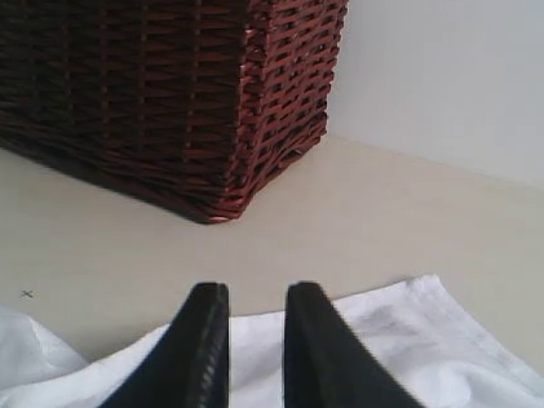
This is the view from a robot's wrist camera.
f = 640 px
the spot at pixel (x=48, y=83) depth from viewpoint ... 516 mm
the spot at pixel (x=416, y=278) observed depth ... 502 mm
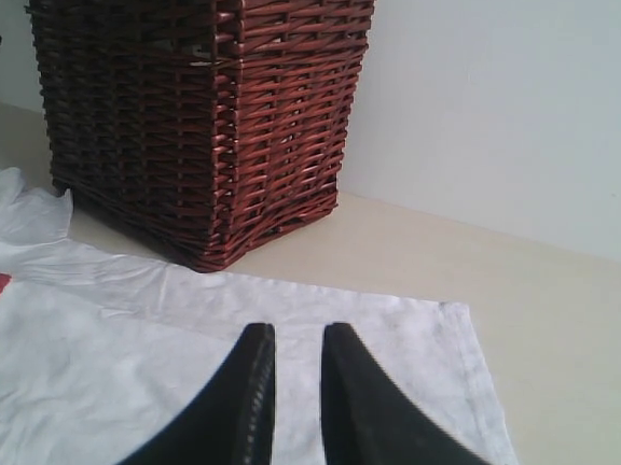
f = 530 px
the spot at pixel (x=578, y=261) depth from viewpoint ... 630 mm
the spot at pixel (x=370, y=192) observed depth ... 708 mm
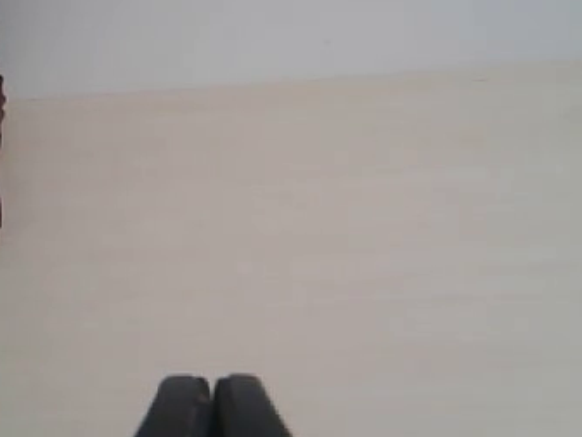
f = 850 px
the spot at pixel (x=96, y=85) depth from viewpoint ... 661 mm
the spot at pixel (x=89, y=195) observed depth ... 534 mm
